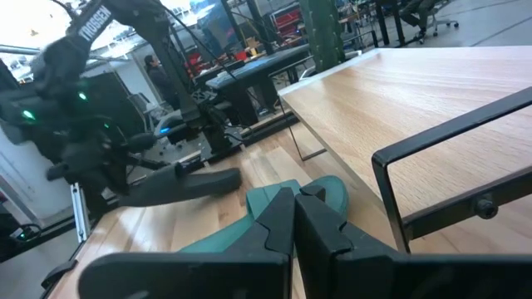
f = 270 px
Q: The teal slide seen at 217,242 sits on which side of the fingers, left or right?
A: left
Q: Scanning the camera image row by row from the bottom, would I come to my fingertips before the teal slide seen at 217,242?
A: no
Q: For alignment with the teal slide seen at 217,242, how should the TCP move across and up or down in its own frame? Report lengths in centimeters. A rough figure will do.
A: left: 8; down: 19
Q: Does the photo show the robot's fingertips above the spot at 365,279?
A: yes
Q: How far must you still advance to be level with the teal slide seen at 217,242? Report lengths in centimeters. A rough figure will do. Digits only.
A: 21
